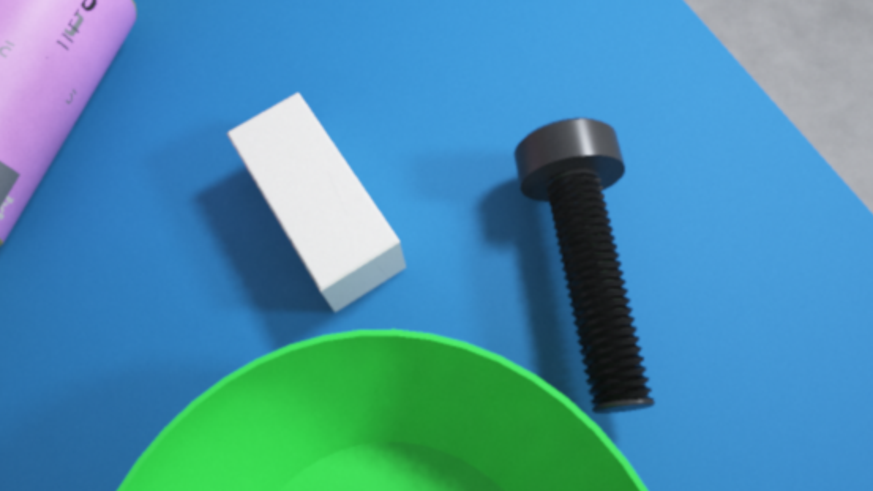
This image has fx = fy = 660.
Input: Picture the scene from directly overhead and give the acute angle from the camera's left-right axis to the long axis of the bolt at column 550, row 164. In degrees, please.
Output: 84
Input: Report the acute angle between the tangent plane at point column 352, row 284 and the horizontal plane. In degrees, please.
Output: 90
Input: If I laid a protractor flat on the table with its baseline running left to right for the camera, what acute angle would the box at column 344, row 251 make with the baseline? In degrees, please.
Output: 57
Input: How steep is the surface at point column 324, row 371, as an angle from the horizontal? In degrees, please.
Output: 62
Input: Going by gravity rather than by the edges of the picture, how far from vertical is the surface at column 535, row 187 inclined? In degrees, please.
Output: 0
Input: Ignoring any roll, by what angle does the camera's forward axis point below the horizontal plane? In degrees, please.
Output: 69
